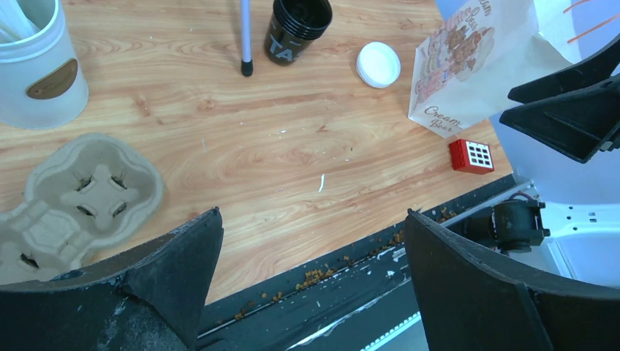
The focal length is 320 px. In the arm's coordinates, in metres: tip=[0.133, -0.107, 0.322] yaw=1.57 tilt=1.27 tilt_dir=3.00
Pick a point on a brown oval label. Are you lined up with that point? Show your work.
Brown oval label: pixel (55, 84)
Where the gripper would land if it went straight down: (211, 265)
Gap right in the image: about -0.191 m
Gap up in the image: about 0.166 m
Image right, in the arm's axes = (cos(yaw), sin(yaw)) = (cos(1.57), sin(1.57)) = (0.001, 1.000)
Image up, in the arm's axes = (-sin(yaw), cos(yaw)) = (-1.000, 0.001)
Move = gap right * image right + gap up * image up = -0.191 * (0.001, 1.000) + 0.166 * (-1.000, 0.001) = (-0.166, -0.191) m
Target = tip + move = (0.133, -0.107) + (-0.166, -0.191) = (-0.033, -0.298) m
Length of the move = sqrt((-0.166)^2 + (-0.191)^2) = 0.253 m
Lined up (within 0.02 m)? 0.253 >= 0.02, so no
